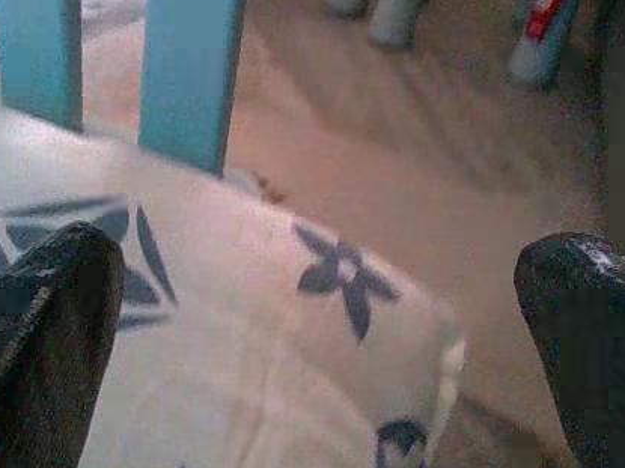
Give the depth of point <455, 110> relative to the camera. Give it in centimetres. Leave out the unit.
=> 99.7
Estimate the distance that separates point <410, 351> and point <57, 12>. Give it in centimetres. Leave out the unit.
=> 24.2
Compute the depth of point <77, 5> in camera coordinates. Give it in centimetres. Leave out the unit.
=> 31.8
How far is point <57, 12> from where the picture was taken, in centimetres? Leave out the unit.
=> 30.4
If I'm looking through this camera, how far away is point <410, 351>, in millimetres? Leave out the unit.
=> 236
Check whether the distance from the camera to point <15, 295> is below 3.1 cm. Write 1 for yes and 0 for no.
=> 0
